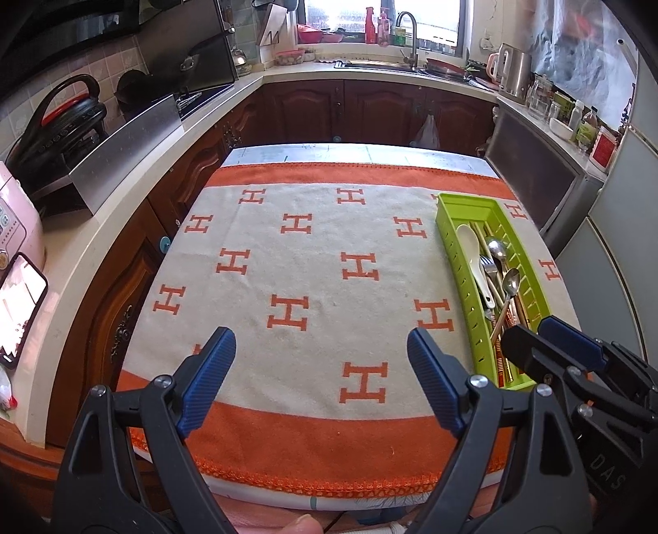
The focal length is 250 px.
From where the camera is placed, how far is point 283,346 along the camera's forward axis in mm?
266

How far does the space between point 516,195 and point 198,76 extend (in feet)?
4.498

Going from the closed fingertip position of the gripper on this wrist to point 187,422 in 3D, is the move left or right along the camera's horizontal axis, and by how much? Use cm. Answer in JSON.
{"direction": "left", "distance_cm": 4.3}

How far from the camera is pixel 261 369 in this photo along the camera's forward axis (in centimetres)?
24.8

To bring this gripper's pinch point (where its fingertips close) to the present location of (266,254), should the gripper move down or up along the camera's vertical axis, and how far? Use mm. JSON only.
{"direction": "up", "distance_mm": 40}

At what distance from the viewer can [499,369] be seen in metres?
0.222

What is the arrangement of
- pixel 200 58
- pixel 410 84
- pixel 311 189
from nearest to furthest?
pixel 311 189 < pixel 200 58 < pixel 410 84

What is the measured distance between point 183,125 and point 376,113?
81.7 cm

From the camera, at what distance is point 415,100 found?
0.905 m

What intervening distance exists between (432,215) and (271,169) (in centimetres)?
32.5

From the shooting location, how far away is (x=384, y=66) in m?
1.016

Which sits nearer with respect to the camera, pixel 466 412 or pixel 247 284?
pixel 466 412

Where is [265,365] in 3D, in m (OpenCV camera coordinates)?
(-0.061, 0.116, 0.252)

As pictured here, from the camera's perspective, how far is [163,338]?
26.9 centimetres

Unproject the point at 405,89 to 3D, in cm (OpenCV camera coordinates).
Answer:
(35.7, -72.9, 87.1)

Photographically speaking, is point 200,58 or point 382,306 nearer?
point 382,306

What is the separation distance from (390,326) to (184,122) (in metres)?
0.666

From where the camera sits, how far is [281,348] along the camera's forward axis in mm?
265

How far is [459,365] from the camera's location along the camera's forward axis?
3.18 inches

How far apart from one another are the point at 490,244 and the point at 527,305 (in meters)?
0.112

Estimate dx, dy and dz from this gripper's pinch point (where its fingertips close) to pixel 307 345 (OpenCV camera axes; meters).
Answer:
(-0.015, 0.061, 0.136)

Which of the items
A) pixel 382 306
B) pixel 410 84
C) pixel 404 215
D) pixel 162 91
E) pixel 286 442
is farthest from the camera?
pixel 410 84

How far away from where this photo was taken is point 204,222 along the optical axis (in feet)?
1.317

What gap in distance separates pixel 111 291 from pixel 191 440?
0.288 m

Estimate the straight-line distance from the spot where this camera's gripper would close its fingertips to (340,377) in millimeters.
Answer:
144

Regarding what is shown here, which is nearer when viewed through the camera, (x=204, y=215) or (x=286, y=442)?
(x=286, y=442)

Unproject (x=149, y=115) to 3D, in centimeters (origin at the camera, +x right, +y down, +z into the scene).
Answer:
(-36.9, -30.6, 38.3)
